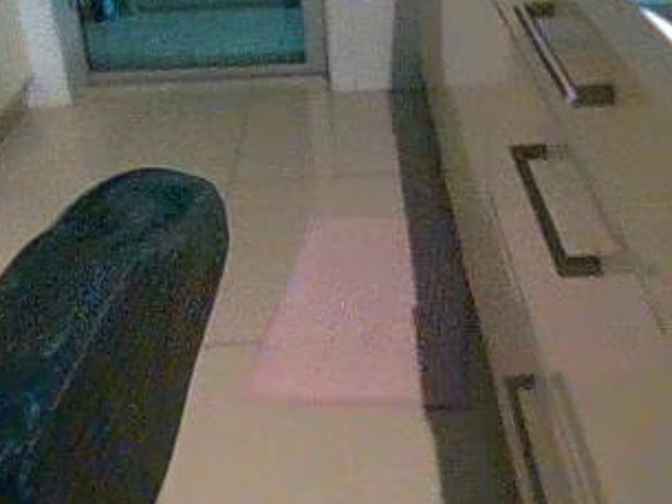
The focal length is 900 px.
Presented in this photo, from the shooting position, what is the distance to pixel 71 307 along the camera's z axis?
7.2cm

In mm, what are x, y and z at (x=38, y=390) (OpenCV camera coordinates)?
(-20, 9, 65)

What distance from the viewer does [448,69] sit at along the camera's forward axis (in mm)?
1362

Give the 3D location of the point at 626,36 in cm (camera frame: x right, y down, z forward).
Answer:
(15.4, -11.3, 45.0)

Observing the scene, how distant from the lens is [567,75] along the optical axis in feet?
1.904

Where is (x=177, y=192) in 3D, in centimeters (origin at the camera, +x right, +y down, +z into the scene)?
(-1.6, -0.6, 9.4)

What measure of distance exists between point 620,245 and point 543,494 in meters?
0.411

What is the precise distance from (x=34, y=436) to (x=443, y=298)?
4.498 feet

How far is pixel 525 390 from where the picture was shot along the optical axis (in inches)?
36.54

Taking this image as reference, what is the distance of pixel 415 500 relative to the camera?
1112 mm

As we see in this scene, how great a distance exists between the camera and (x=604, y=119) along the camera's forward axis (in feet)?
1.740

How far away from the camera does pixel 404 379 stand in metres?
1.281

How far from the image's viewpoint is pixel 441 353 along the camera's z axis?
51.83 inches

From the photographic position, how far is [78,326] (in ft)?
0.229

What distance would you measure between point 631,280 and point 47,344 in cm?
49.1
